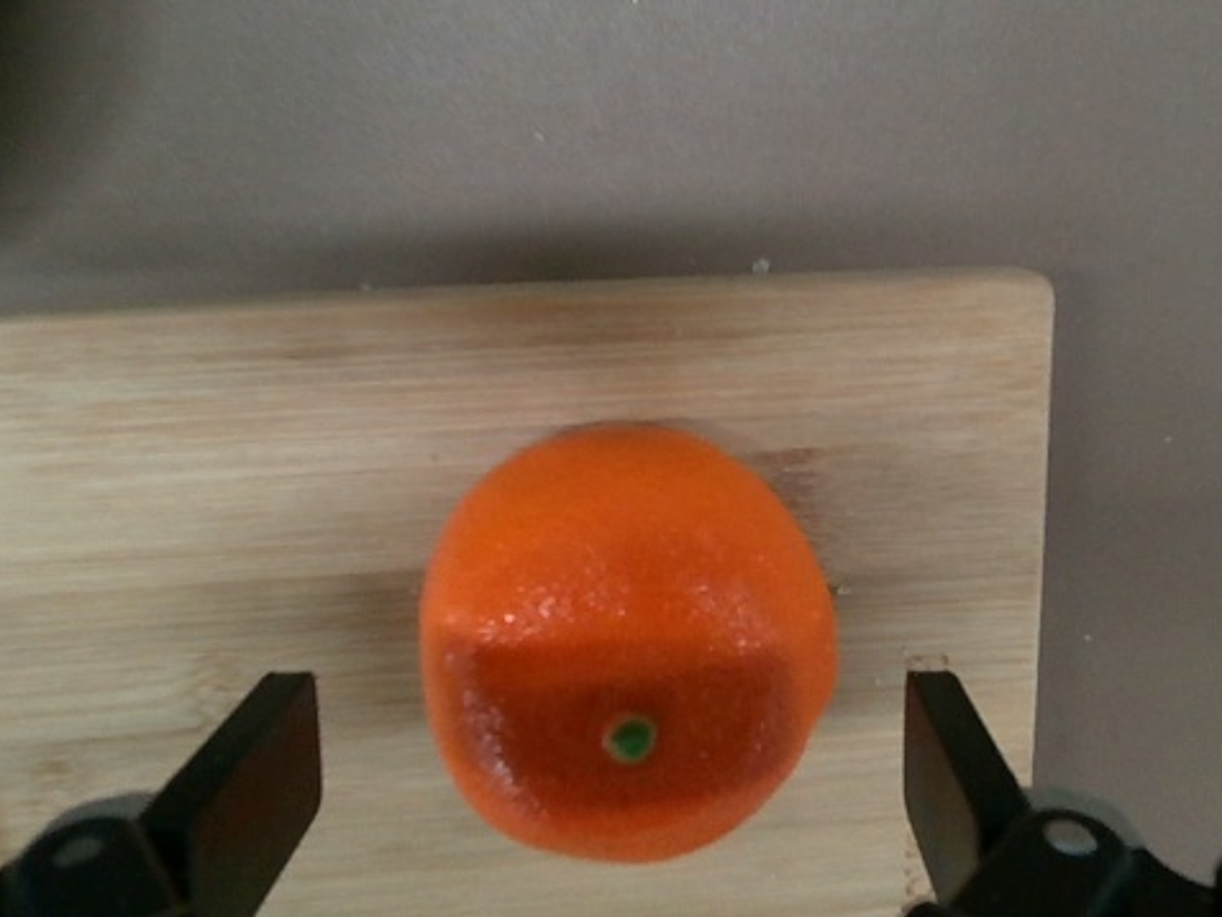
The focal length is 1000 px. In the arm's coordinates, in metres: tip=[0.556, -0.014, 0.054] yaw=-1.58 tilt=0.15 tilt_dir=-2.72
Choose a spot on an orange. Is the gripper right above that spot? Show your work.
Orange: pixel (623, 644)
Where the gripper would land: (614, 693)
Offset right in the image ≈ 0.002 m
Offset up in the image ≈ 0.015 m
Image right, in the arm's axes = (cos(yaw), sin(yaw)) = (cos(-1.58), sin(-1.58)) = (-0.009, -1.000)
Image up, in the arm's axes = (-sin(yaw), cos(yaw)) = (1.000, -0.009)
Move = offset right × image right + offset up × image up = 0.002 × (-0.009, -1.000) + 0.015 × (1.000, -0.009) = (0.015, -0.002) m
New position = tip + move = (0.556, -0.014) + (0.015, -0.002) = (0.571, -0.016) m
Length of the move = √(0.015² + (-0.002)²) = 0.015 m
Lined up (within 0.02 m)? 0.015 < 0.02, so yes
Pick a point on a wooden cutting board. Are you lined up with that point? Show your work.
Wooden cutting board: pixel (160, 464)
Where the gripper would land: (614, 693)
Offset right in the image ≈ -0.089 m
Offset up in the image ≈ 0.028 m
Image right, in the arm's axes = (cos(yaw), sin(yaw)) = (cos(-1.58), sin(-1.58)) = (-0.009, -1.000)
Image up, in the arm's axes = (-sin(yaw), cos(yaw)) = (1.000, -0.009)
Move = offset right × image right + offset up × image up = -0.089 × (-0.009, -1.000) + 0.028 × (1.000, -0.009) = (0.029, 0.089) m
New position = tip + move = (0.556, -0.014) + (0.029, 0.089) = (0.585, 0.075) m
Length of the move = √(0.029² + 0.089²) = 0.094 m
Lined up (within 0.02 m)? 0.094 ≥ 0.02, so no
